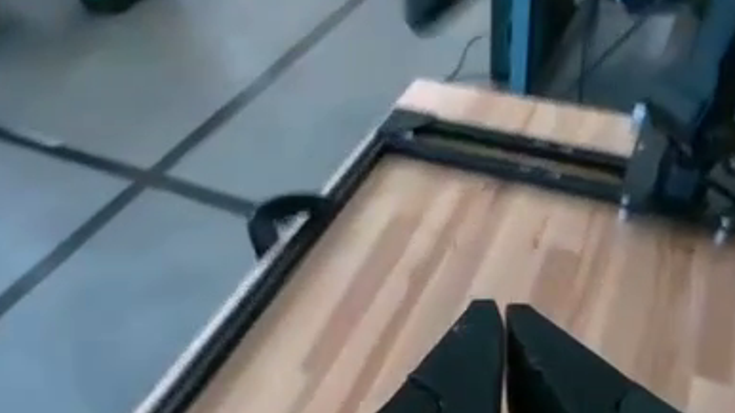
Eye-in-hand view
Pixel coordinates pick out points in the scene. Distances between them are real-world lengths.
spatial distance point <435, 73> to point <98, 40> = 1.79 metres
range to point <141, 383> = 1.67 metres
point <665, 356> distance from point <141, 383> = 1.46 metres
